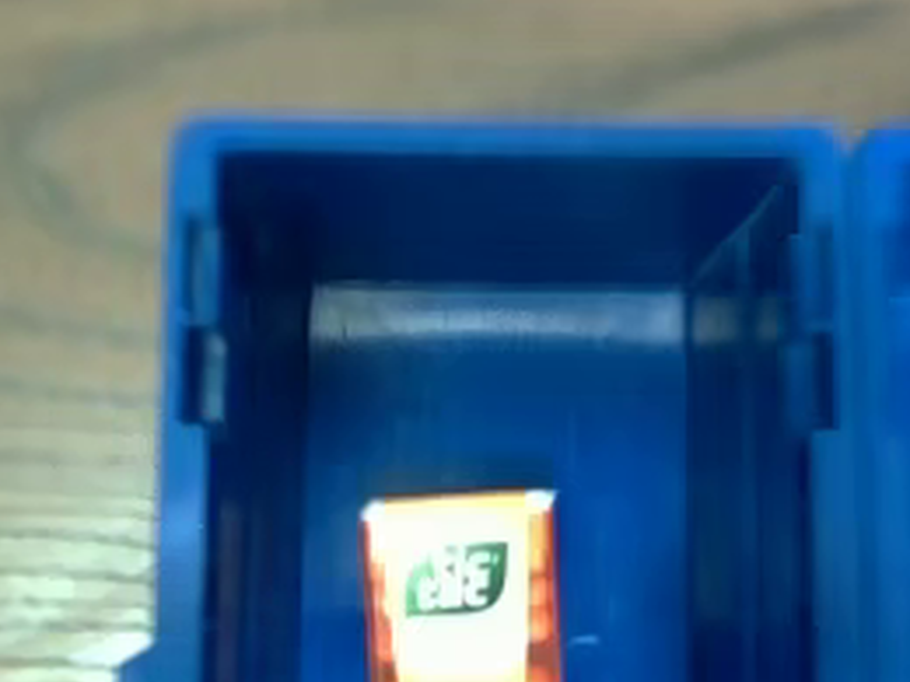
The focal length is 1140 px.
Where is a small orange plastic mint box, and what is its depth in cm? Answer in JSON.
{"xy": [463, 575], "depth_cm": 21.5}
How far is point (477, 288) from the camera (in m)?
0.240
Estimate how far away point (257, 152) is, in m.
0.165
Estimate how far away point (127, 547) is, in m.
0.237
